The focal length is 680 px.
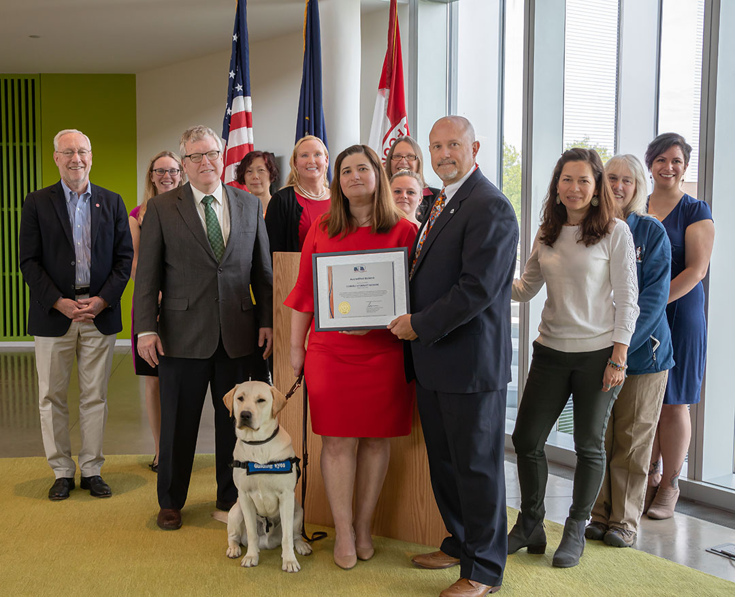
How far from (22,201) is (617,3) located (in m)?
7.99

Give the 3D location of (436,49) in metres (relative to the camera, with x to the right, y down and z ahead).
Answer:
(0.60, -2.15, 5.85)

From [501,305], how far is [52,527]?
232 cm

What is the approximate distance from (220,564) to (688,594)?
71.8 inches

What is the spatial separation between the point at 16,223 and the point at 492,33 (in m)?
7.06

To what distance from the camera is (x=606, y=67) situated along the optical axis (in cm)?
441

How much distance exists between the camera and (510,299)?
2570mm

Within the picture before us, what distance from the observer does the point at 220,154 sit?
10.2 feet

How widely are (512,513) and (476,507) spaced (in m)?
1.09

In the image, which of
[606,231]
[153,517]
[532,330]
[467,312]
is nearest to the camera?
[467,312]

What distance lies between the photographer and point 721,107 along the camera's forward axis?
3539 mm

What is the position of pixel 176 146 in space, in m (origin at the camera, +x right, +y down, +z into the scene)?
(-2.48, -1.98, 8.81)

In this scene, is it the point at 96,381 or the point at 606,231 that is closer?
the point at 606,231

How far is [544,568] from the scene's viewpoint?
278 cm

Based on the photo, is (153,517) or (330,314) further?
(153,517)

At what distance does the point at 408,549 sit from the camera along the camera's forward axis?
295 centimetres

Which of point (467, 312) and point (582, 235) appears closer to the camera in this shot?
point (467, 312)

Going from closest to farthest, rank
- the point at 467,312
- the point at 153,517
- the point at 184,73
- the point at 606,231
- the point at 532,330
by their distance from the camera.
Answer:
the point at 467,312 < the point at 606,231 < the point at 153,517 < the point at 532,330 < the point at 184,73

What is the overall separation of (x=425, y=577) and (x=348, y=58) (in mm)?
4252

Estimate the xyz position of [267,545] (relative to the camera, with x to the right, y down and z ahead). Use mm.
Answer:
(-426, 1055, 2900)

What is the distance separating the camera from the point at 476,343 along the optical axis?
2363 millimetres

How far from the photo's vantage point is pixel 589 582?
8.70 feet

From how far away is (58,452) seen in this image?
3.61 metres
